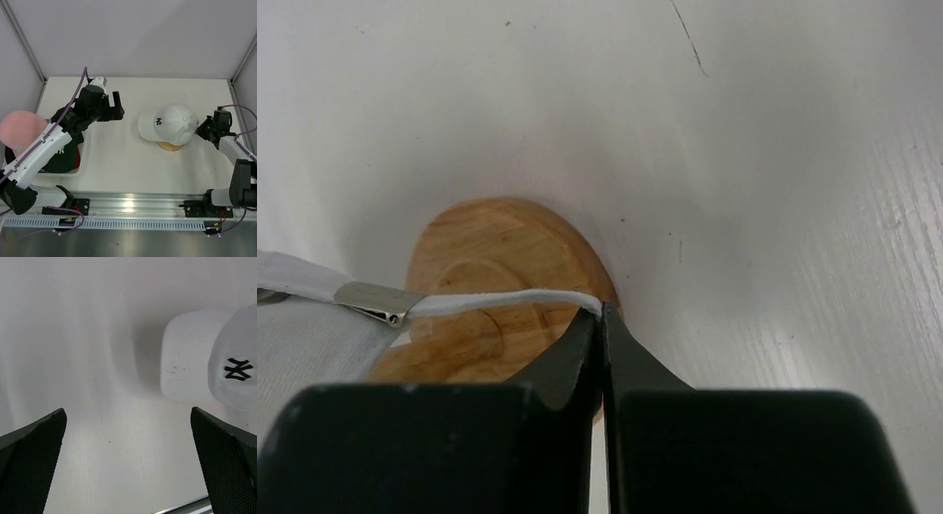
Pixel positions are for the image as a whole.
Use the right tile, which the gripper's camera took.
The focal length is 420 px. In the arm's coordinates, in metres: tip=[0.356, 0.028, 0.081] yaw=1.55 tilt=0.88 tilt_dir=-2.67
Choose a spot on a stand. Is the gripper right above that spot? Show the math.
Stand: at (499, 279)
Where the gripper would land: (668, 277)
Offset right in the image ≈ -0.086 m
Offset up in the image ≈ -0.004 m
Image right, in the arm's axes = (cos(yaw), sin(yaw)) = (cos(1.55), sin(1.55)) = (0.021, 1.000)
Image up, in the arm's axes = (-sin(yaw), cos(yaw)) = (-1.000, 0.021)
Move = offset right × image right + offset up × image up = -0.086 × (0.021, 1.000) + (-0.004) × (-1.000, 0.021) = (0.002, -0.086) m
New position = tip + move = (0.356, 0.028) + (0.002, -0.086) = (0.358, -0.058) m
Distance to move = √(0.002² + (-0.086)²) = 0.086 m
Lined up (within 0.02 m)? 0.086 ≥ 0.02, so no
